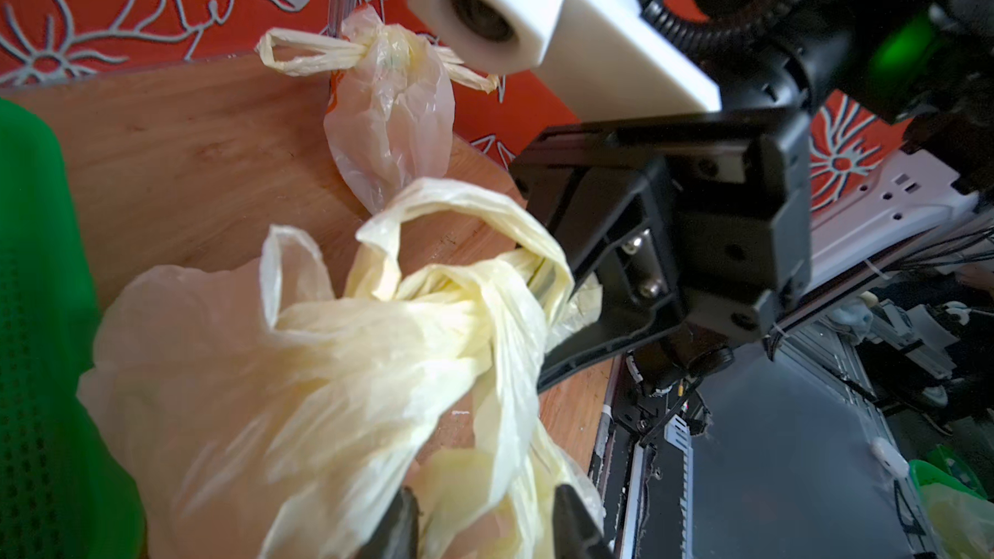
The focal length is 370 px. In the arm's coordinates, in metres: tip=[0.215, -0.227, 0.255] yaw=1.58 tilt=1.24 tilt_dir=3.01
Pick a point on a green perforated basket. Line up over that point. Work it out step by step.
Green perforated basket: pixel (45, 511)
Going straight down, the gripper lands at: (483, 502)
Gap right in the picture ≈ -0.192 m
Gap up in the picture ≈ 0.033 m (as if seen from straight overhead; perspective puts the point's pixel below the landing spot)
Picture right, in the arm's axes = (cos(yaw), sin(yaw)) = (cos(1.58), sin(1.58)) = (-0.009, 1.000)
Picture up, in the arm's axes = (-sin(yaw), cos(yaw)) = (-1.000, -0.009)
Move = gap right × picture right + gap up × picture up = -0.192 × (-0.009, 1.000) + 0.033 × (-1.000, -0.009) = (-0.031, -0.192) m
New position = tip + move = (0.215, -0.227) + (-0.031, -0.192) = (0.184, -0.419) m
Length of the move = √((-0.031)² + (-0.192)²) = 0.194 m
Lined up before the move (within 0.02 m)? 0.194 ≥ 0.02, so no
